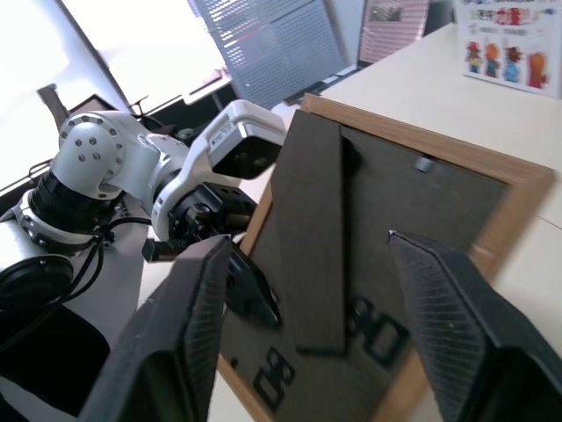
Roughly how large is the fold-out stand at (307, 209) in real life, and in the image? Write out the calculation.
Physical size ≈ 12.7 cm
Opposite edges: (306, 112), (310, 352)
Size in the image = √((310 - 306)² + (352 - 112)²) = 240 px
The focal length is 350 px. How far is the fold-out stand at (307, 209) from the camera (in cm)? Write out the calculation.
Depth = focal length · physical size / size in the image = 350 · 12.7 / 240 = 18.5 cm
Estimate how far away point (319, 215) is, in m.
0.18
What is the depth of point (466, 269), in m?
0.07
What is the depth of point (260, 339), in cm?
20.0
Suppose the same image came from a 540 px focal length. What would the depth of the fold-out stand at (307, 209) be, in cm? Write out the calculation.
Depth = focal length · physical size / size in the image = 540 · 12.7 / 240 = 28.6 cm
